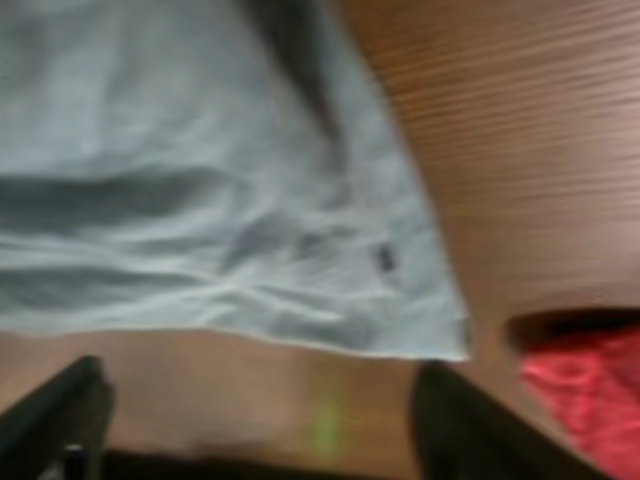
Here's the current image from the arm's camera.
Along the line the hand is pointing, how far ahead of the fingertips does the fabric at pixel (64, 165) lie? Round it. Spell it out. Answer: Three inches.
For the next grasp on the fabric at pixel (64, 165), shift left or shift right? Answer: Left.
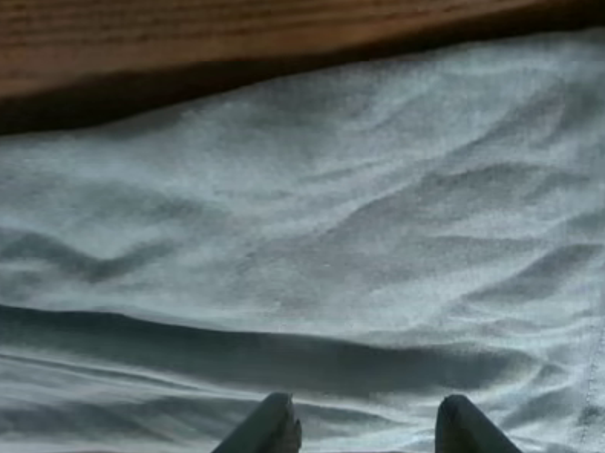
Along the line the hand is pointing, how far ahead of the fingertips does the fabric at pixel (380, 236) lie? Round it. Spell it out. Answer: Two inches.
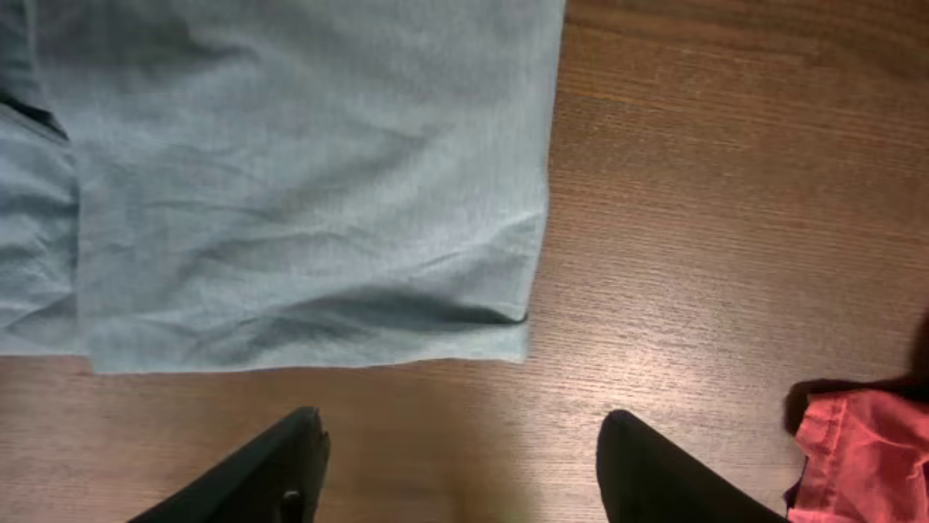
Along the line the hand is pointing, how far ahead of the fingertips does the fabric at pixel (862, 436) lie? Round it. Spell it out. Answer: Five inches.
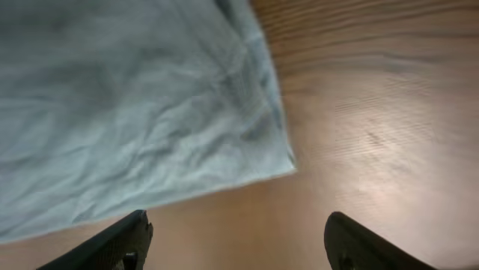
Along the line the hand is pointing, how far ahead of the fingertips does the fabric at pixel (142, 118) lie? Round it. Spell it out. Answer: Two inches.
